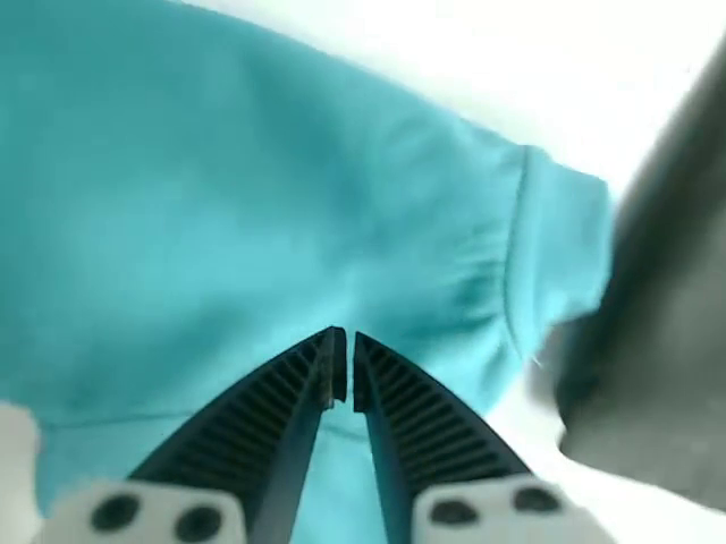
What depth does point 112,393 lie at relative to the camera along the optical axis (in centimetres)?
17.9

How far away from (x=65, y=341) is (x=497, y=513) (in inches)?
6.22

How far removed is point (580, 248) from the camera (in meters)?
0.17

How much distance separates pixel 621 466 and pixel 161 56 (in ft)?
0.64

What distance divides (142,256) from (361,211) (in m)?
0.07

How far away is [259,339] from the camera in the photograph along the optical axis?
173 millimetres

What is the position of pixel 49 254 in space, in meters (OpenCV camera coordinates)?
(-0.104, -0.006, 0.164)

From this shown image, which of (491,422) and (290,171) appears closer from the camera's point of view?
(290,171)

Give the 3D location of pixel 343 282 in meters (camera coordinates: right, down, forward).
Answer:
(-0.011, 0.003, 0.168)

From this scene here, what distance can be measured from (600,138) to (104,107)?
0.15m

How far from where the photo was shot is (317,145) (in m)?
0.16

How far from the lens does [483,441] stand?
0.304 feet

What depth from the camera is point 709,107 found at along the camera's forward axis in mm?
156

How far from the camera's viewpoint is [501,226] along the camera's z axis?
0.547 ft

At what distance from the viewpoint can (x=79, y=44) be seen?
0.15 meters

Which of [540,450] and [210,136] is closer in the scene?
[210,136]
